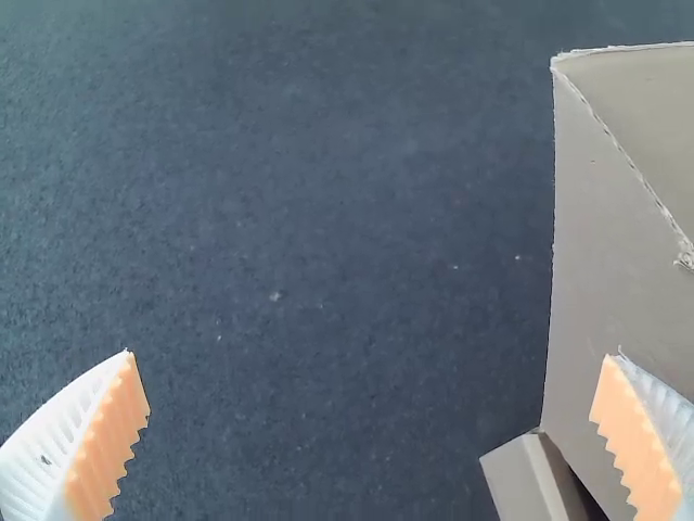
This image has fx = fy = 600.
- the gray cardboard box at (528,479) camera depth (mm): 193
